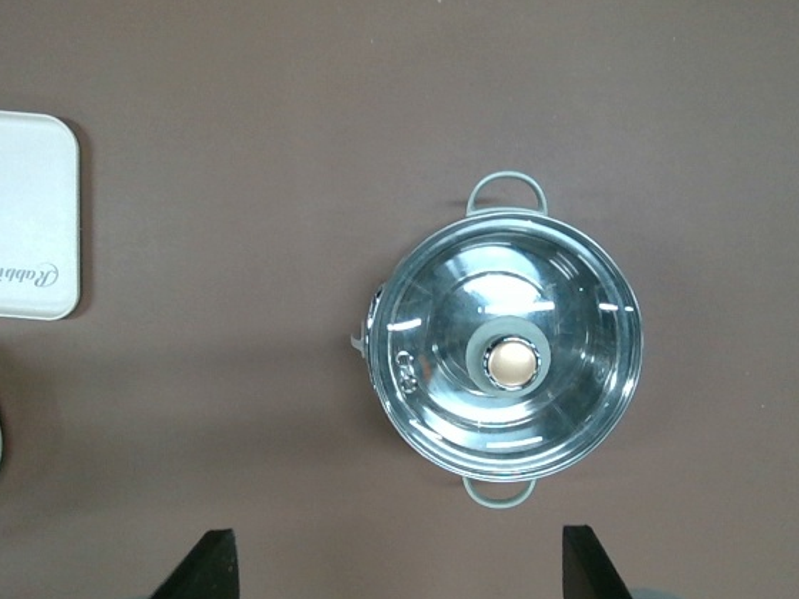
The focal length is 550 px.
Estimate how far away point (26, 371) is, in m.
0.631
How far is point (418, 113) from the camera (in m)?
0.584
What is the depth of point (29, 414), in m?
0.639
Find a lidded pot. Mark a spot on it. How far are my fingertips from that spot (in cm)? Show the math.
Where the fingertips would meet: pixel (400, 536), depth ≈ 16.4 cm
Lidded pot: pixel (508, 360), depth ≈ 43.6 cm
Ahead = object depth − fingertip depth = 43.6 − 16.4 = 27.2 cm
Right of the fingertips ≈ 6.7 cm
Down from the fingertips ≈ -4.1 cm
Straight-line distance = √(ahead² + right² + down²) = √(27.2² + 6.7² + (-4.1)²) = 28.3 cm
